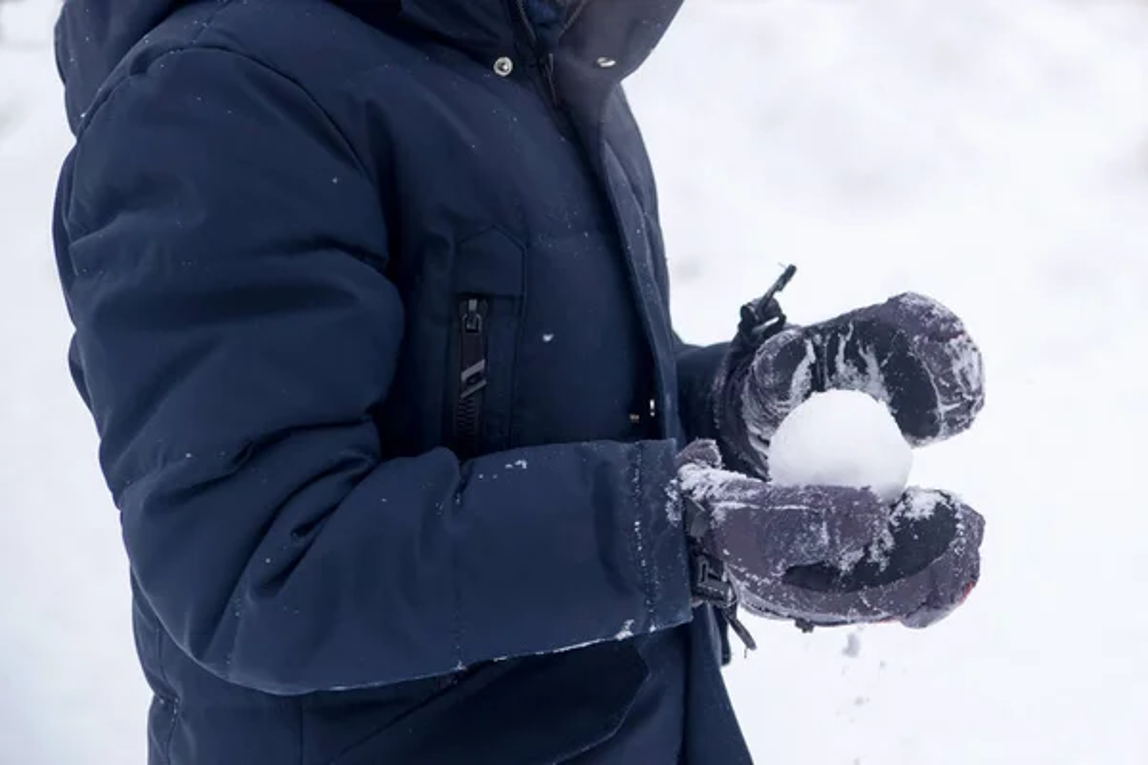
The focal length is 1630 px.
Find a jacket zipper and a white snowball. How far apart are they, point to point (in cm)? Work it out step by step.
Jacket zipper: at (469, 375), depth: about 104.7 cm
White snowball: at (842, 446), depth: about 110.2 cm
Gap in the image plane: about 25.4 cm
Depth gap = 110.2 - 104.7 = 5.5 cm
Straight-line distance = sqrt(gap in the image plane^2 + depth gap^2) = sqrt(25.4^2 + 5.5^2) = 26.0 cm
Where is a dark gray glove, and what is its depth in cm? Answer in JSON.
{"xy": [823, 549], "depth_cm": 100.8}
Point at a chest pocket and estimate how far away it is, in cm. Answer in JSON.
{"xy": [485, 343], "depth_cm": 104.7}
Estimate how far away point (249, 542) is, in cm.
95.5
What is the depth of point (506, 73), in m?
1.100
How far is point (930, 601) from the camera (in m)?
1.045
